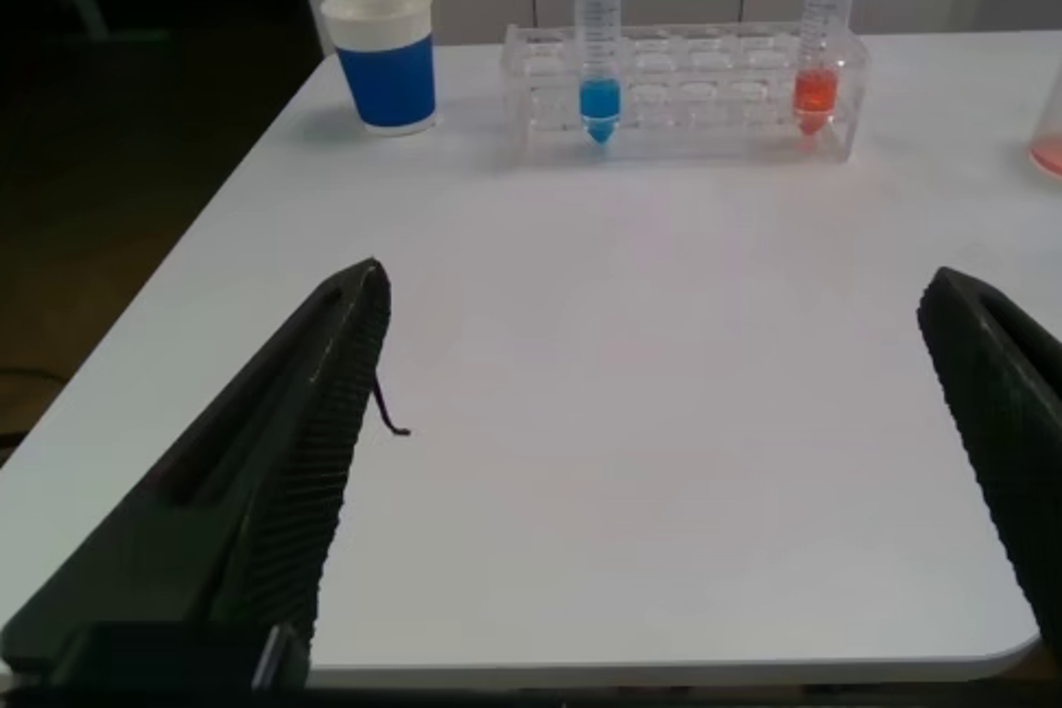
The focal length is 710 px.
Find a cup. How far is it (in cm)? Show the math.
Pixel: (374, 16)
Opposite edges: (341, 61), (430, 59)
Span in pixels = sqrt((430 - 341)^2 + (61 - 59)^2) = 89 px
Real span ≈ 6.3 cm
Distance = focal length * real span / span in pixels = 710 * 6.3 / 89 = 50.3 cm
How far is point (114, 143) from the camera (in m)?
2.205
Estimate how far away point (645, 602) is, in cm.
25.6
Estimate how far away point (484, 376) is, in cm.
34.2
